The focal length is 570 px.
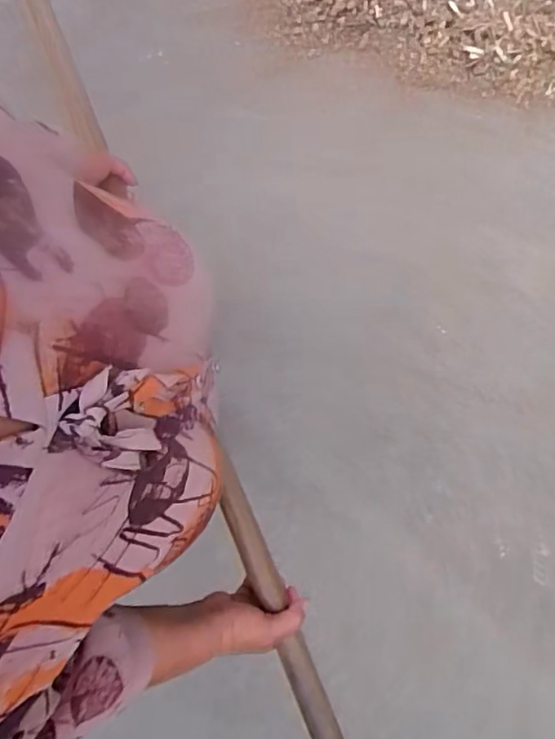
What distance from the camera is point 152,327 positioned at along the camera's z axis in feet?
1.135

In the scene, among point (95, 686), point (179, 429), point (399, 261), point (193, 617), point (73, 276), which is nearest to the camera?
point (73, 276)

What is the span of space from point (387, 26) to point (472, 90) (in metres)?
0.337

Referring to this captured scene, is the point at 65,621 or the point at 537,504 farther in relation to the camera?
the point at 537,504

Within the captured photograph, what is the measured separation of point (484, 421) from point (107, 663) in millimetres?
1215

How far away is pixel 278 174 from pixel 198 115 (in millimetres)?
301

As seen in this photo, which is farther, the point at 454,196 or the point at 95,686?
the point at 454,196

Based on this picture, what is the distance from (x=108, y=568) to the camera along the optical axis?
0.345m

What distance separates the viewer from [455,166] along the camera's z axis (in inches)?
65.65

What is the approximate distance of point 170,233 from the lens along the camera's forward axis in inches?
16.54

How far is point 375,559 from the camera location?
5.157 feet

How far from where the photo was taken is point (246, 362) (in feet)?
5.039

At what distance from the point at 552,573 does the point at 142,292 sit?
1456mm

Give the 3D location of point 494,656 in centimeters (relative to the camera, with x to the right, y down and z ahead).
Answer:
(53.6, 69.1, 145.4)

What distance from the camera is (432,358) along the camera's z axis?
60.86 inches

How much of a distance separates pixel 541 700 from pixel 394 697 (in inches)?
13.50

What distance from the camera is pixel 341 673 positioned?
151.1cm

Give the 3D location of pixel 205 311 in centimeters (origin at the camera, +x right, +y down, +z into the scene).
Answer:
(-5.4, -4.6, 43.0)

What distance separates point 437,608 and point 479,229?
105.5 centimetres

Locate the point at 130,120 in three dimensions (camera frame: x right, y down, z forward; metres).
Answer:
(-0.437, -0.750, 1.643)

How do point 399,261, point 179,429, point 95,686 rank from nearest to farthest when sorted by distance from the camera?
point 179,429 < point 95,686 < point 399,261

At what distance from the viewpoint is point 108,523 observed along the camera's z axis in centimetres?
32.6
